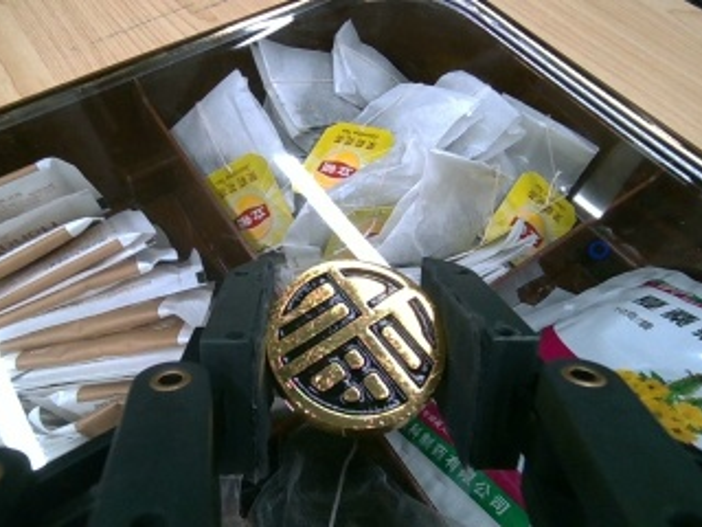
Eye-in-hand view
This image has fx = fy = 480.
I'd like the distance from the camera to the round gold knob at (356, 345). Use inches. about 3.4 inches
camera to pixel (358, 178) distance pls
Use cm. about 13.9 centimeters
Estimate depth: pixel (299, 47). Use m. about 0.184 meters
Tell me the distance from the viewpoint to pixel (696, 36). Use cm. about 29.0 centimeters
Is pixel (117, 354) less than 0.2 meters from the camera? yes
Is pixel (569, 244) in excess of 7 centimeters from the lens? yes
